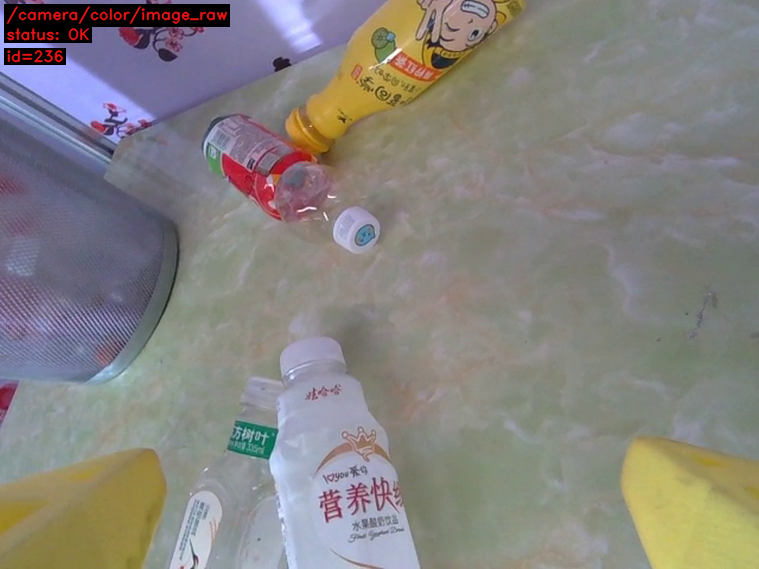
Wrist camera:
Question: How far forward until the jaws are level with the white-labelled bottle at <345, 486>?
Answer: 9.3 centimetres

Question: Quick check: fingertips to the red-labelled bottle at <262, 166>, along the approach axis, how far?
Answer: 29.9 centimetres

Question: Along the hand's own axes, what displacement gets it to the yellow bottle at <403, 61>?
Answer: right: 1.3 centimetres, up: 8.0 centimetres and forward: 30.3 centimetres

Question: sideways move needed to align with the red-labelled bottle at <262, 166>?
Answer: left: 9.7 centimetres

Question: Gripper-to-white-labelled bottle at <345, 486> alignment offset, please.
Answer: left: 2.0 centimetres and down: 11.0 centimetres

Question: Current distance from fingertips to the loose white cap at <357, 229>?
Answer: 23.9 centimetres

